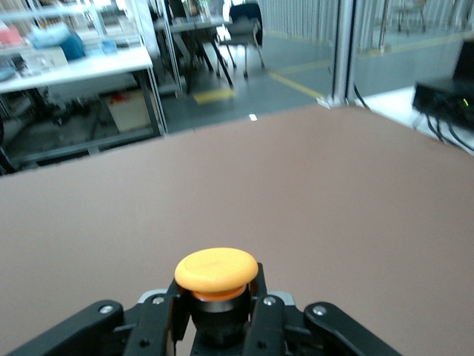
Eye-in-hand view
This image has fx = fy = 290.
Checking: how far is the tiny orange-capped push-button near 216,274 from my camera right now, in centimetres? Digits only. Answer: 11.9
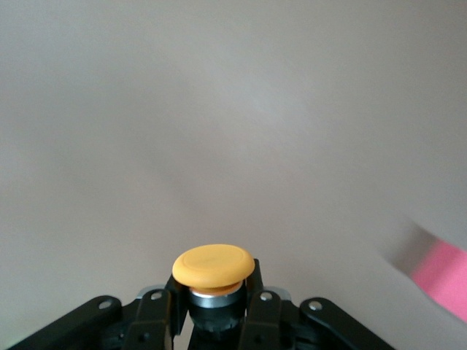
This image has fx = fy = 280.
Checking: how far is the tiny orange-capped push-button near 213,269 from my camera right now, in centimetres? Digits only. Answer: 12.3
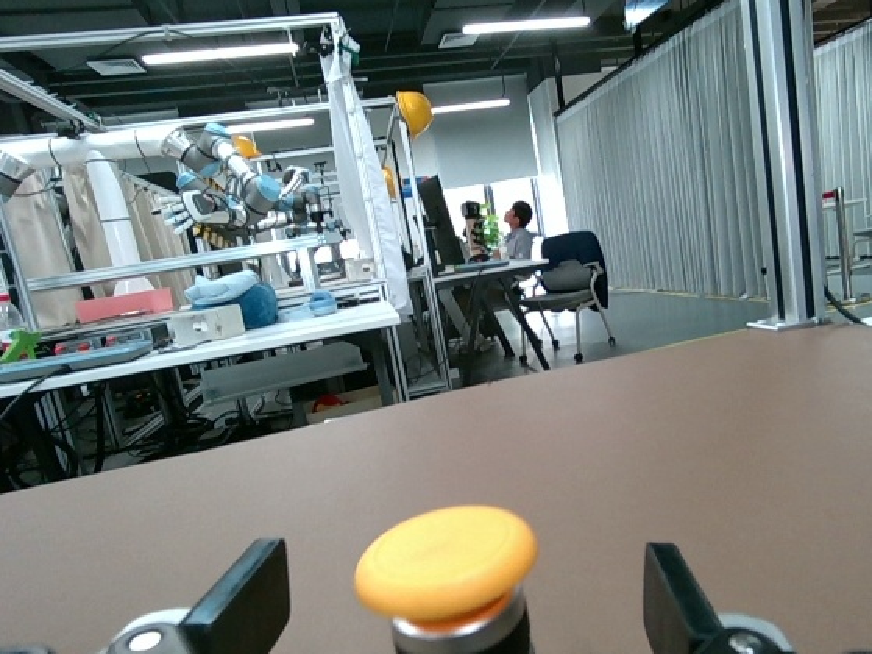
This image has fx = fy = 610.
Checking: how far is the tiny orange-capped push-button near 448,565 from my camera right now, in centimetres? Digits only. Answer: 11.2
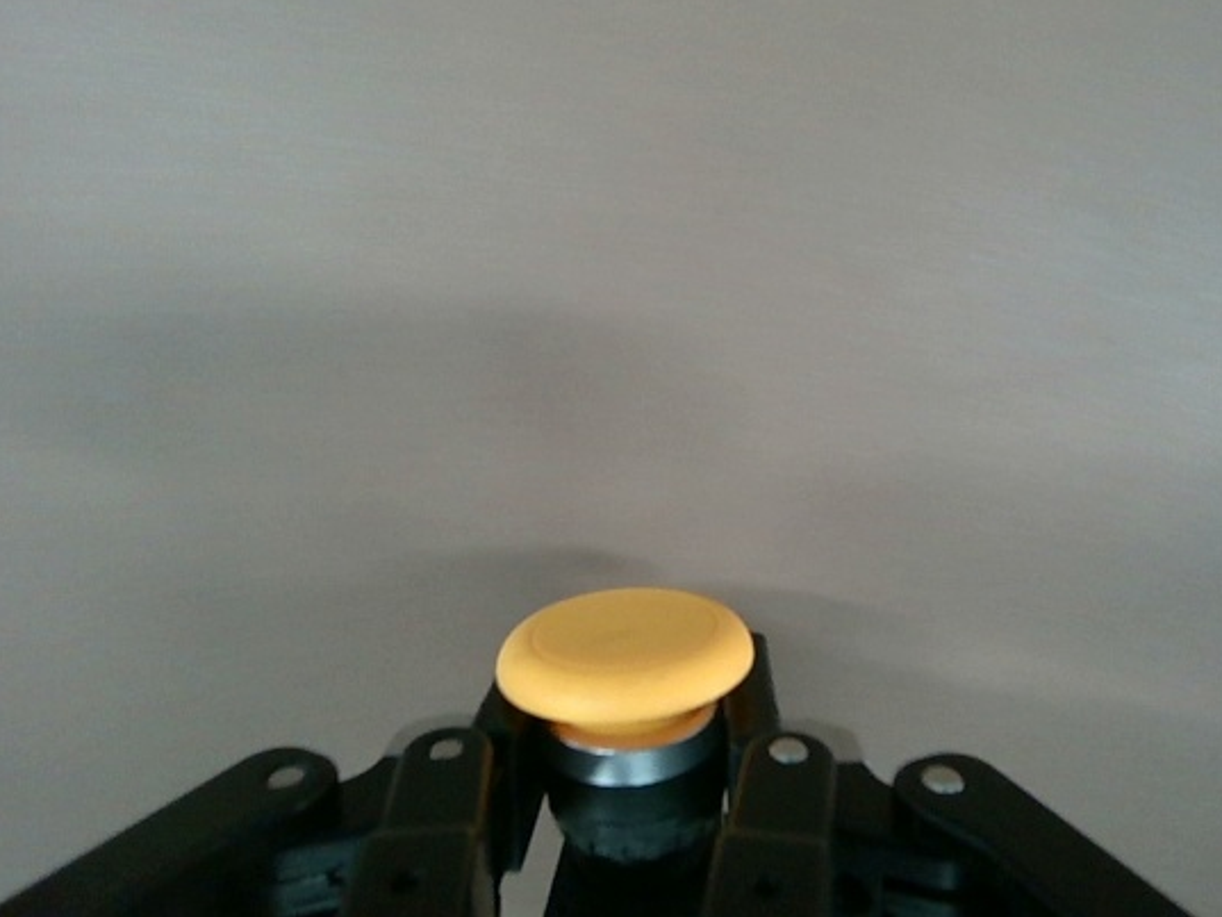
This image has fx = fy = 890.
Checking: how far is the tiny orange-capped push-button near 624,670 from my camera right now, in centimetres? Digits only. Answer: 12.4
